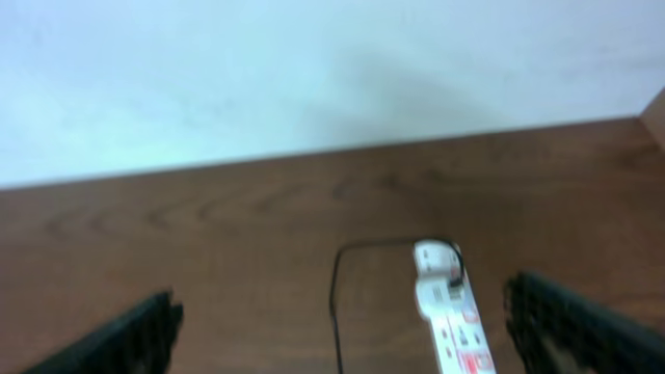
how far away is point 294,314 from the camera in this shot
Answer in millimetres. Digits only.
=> 487
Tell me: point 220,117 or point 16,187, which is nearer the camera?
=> point 220,117
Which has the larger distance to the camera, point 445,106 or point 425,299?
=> point 445,106
